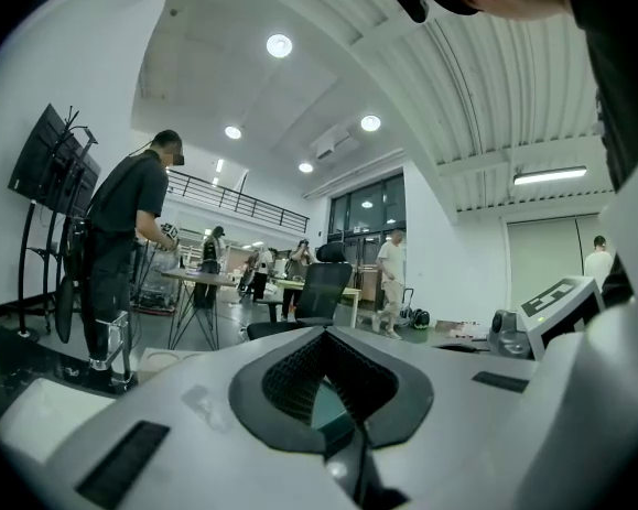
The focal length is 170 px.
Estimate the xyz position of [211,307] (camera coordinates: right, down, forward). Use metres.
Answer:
(-1.954, 0.974, 2.685)

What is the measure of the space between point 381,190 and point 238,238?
4.961m

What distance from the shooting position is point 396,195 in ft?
15.017

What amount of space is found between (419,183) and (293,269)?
377.0 cm

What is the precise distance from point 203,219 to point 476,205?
701.8 cm

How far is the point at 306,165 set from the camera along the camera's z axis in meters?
5.211

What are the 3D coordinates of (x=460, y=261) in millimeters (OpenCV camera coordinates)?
(2983, 171, 2904)

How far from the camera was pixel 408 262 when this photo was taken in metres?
3.742

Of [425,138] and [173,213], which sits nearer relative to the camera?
[425,138]

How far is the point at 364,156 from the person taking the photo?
4760 millimetres

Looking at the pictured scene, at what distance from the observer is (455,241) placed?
3004mm

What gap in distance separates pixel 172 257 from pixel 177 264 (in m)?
0.190

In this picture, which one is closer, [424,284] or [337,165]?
[424,284]

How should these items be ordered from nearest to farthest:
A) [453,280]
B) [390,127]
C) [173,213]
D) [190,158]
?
[390,127] → [453,280] → [173,213] → [190,158]

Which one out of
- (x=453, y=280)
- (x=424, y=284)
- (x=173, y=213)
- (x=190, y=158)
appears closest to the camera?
(x=453, y=280)

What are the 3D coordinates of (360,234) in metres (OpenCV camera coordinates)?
(1.349, -0.672, 5.245)

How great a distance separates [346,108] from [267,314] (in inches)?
204.77

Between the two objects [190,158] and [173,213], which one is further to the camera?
[190,158]

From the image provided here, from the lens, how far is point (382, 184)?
16.053ft

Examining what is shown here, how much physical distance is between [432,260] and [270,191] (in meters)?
5.610

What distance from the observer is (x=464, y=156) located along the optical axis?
1.547 metres

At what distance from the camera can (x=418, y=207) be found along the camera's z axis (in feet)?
12.114

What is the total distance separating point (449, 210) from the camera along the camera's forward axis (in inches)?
100.92
